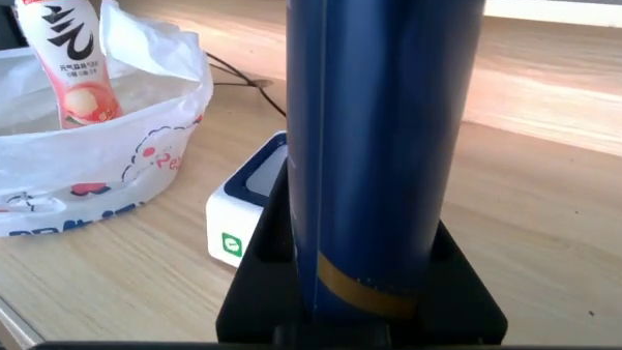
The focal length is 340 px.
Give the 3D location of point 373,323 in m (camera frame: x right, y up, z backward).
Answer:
(0.012, -0.029, -0.065)

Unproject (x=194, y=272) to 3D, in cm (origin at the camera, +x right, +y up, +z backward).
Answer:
(-8.9, -7.4, -25.8)

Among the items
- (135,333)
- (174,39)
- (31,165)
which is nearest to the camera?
(135,333)

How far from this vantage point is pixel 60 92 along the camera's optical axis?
1.168 feet

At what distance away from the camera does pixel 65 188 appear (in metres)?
0.28

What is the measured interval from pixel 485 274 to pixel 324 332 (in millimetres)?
246

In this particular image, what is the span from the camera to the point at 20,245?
10.88 inches

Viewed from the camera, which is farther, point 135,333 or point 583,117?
point 583,117

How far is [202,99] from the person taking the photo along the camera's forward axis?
1.051 ft

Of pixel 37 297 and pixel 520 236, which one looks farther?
pixel 520 236

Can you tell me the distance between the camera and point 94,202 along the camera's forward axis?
0.955ft

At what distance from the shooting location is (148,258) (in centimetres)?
26.9

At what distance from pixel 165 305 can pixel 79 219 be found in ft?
0.40

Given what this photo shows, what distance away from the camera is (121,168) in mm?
294

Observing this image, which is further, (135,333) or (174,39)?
(174,39)

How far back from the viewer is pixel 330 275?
6.3 cm

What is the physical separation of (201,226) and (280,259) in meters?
0.24

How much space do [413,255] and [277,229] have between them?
38 millimetres

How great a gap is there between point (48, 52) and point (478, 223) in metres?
0.45

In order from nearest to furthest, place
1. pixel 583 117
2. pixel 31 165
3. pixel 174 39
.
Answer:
1. pixel 31 165
2. pixel 174 39
3. pixel 583 117

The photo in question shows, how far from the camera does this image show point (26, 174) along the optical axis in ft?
0.86

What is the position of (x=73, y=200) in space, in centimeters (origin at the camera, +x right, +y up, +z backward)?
(-19.6, -2.1, -28.1)

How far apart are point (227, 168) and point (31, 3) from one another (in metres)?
0.23
